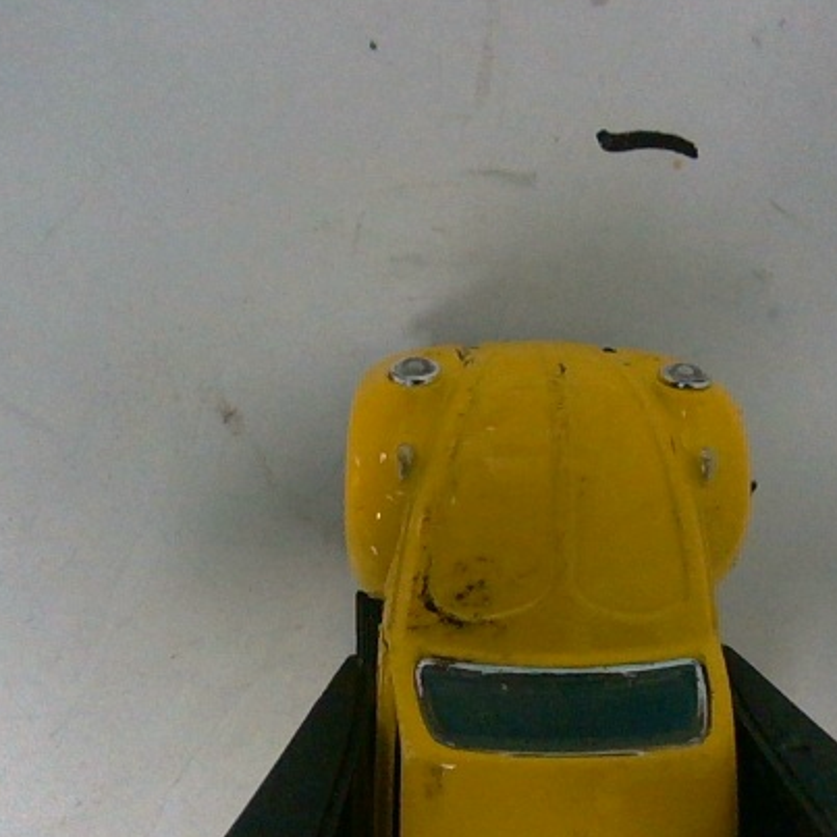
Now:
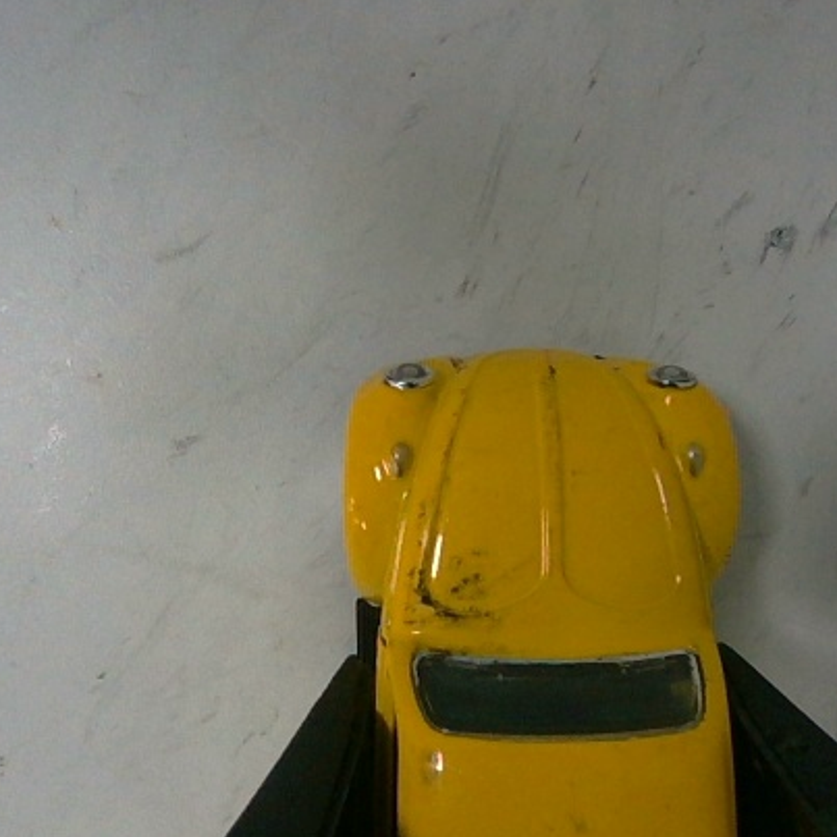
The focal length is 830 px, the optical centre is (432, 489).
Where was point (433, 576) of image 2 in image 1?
moved
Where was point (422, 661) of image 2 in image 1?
moved
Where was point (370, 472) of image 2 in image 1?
moved
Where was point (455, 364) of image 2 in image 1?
moved
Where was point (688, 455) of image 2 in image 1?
moved
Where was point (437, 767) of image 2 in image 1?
moved
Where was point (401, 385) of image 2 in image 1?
moved
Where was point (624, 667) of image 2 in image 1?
moved
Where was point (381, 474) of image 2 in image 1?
moved
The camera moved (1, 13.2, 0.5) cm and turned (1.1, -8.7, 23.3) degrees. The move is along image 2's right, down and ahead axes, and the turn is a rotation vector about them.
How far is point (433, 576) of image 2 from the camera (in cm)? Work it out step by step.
Same point in image 1: it moved, so can't triangulate
Depth by eye ≈ 8.6 cm
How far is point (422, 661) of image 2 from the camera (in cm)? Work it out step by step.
Same point in image 1: it moved, so can't triangulate
Depth by eye ≈ 8.4 cm
